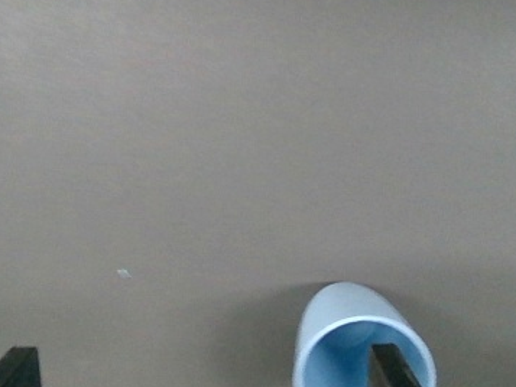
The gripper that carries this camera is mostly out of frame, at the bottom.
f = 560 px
The left-right offset of the cup @ 347,318 with respect to the end effector is 7 cm to the right.
For the fingertips to be even with the cup @ 347,318, the arm must advance 16 cm.
